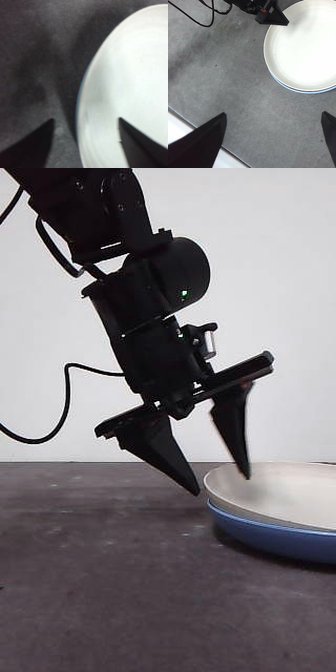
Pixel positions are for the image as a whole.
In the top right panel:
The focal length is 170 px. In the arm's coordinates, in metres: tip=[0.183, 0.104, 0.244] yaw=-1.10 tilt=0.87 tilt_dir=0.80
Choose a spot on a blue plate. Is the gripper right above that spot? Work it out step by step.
Blue plate: pixel (283, 85)
Where the gripper would land: (317, 142)
Error right in the picture: about -0.055 m
Error up in the picture: about 0.111 m
Picture right, in the arm's axes = (cos(yaw), sin(yaw)) = (cos(-1.10), sin(-1.10)) = (0.454, -0.891)
Picture up, in the arm's axes = (-sin(yaw), cos(yaw)) = (0.891, 0.454)
Move = error right * picture right + error up * picture up = -0.055 * (0.454, -0.891) + 0.111 * (0.891, 0.454) = (0.074, 0.099) m
Target = tip + move = (0.183, 0.104) + (0.074, 0.099) = (0.257, 0.203) m
Distance to move = sqrt(0.074^2 + 0.099^2) = 0.124 m
Lined up (within 0.02 m)? 0.124 >= 0.02, so no
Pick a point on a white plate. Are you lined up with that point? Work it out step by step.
White plate: pixel (315, 43)
Where the gripper would land: (317, 142)
Error right in the picture: about 0.018 m
Error up in the picture: about 0.204 m
Picture right, in the arm's axes = (cos(yaw), sin(yaw)) = (cos(-1.10), sin(-1.10)) = (0.454, -0.891)
Picture up, in the arm's axes = (-sin(yaw), cos(yaw)) = (0.891, 0.454)
Move = error right * picture right + error up * picture up = 0.018 * (0.454, -0.891) + 0.204 * (0.891, 0.454) = (0.190, 0.077) m
Target = tip + move = (0.183, 0.104) + (0.190, 0.077) = (0.373, 0.181) m
Distance to move = sqrt(0.190^2 + 0.077^2) = 0.205 m
Lined up (within 0.02 m)? 0.205 >= 0.02, so no
